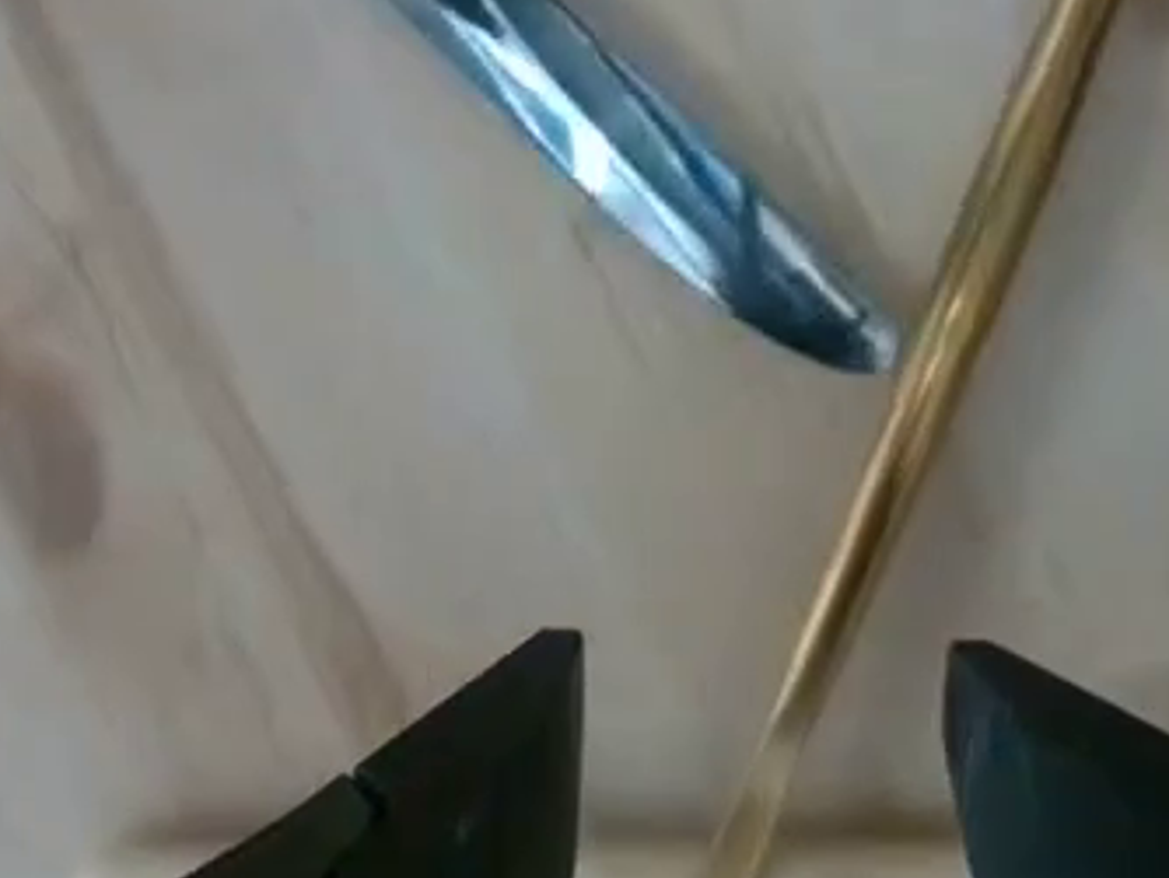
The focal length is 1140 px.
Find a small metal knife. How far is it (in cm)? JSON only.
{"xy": [624, 145], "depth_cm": 14.4}
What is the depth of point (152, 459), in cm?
15.7
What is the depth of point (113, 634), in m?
0.160
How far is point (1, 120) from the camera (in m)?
0.155
